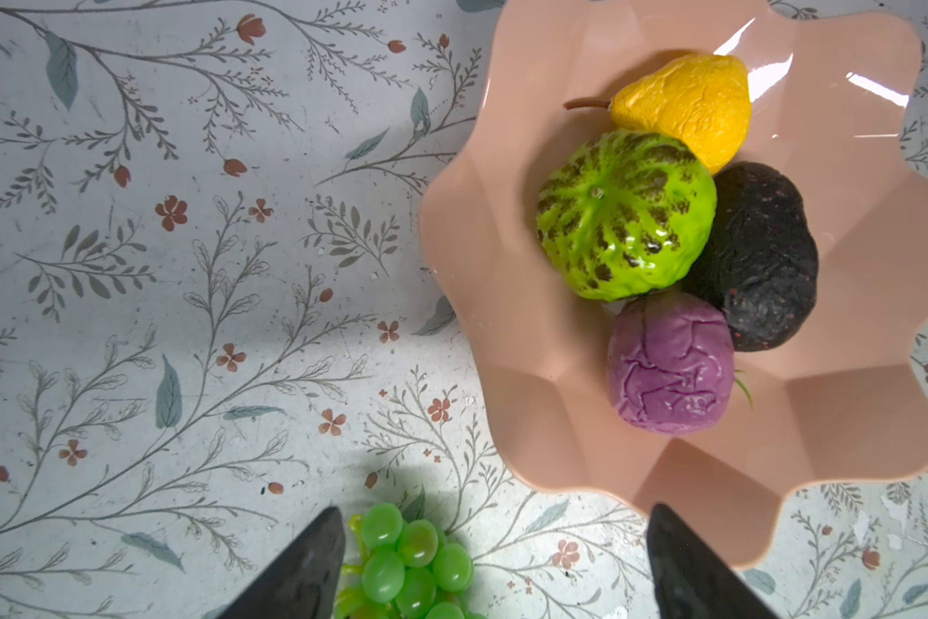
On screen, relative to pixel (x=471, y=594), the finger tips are higher.
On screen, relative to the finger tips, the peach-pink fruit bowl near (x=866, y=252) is higher.
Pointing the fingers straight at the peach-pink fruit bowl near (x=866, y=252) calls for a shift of 19.7 centimetres to the right and 2.5 centimetres up.
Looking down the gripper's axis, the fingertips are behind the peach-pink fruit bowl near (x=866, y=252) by 12.5 centimetres.
